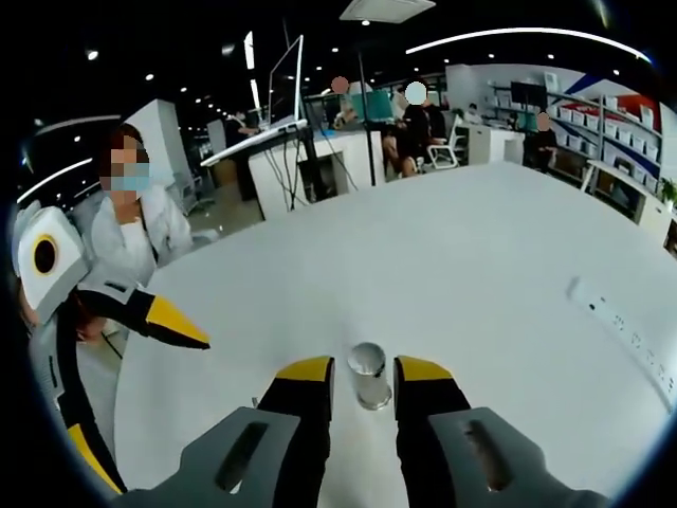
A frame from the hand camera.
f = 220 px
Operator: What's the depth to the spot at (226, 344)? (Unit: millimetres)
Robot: Somewhere near 195 millimetres.
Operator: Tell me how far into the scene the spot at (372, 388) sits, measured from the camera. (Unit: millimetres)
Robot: Approximately 112 millimetres.
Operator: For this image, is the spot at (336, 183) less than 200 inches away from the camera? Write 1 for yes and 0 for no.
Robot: 1
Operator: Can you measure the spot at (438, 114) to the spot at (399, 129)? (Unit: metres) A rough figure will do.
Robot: 0.43 metres or so.
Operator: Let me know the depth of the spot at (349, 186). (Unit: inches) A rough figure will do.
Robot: 80 inches from the camera.
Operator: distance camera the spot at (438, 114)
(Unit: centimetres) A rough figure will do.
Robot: 172 centimetres.
